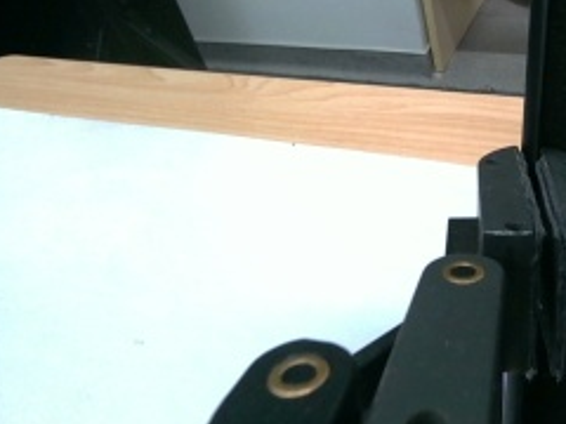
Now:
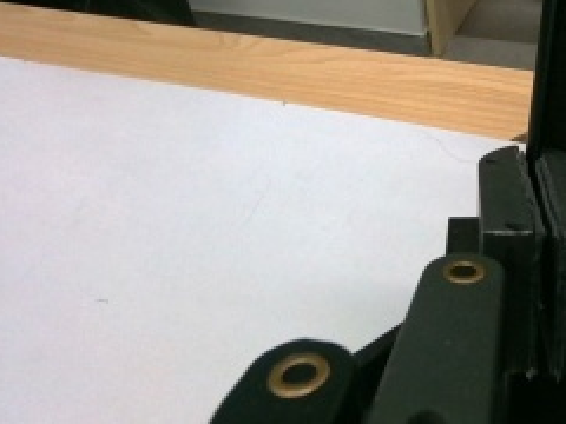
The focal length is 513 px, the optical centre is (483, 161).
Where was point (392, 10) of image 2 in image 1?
[394, 30]
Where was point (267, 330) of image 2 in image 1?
hidden
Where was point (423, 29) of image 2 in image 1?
[424, 47]
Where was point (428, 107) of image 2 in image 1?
[429, 138]
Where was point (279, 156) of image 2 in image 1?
[292, 196]
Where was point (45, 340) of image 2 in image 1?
[91, 380]
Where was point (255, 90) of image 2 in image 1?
[266, 130]
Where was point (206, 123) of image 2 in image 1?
[222, 167]
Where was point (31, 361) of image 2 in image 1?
[80, 400]
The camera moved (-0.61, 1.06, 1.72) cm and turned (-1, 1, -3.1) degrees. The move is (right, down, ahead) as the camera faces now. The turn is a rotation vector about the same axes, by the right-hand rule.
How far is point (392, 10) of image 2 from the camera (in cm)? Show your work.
Same point in image 1: (394, 30)
Lens distortion: small
Without the rotation = (394, 30) rotated by (1, -1, 3.1) degrees = (392, 15)
Parallax in y = 15 - 10 = 5 px, too small to triangulate
Estimated depth: about 143.6 cm
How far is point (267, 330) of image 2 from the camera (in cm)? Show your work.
Same point in image 1: hidden, so can't triangulate
Estimated depth: about 18.5 cm
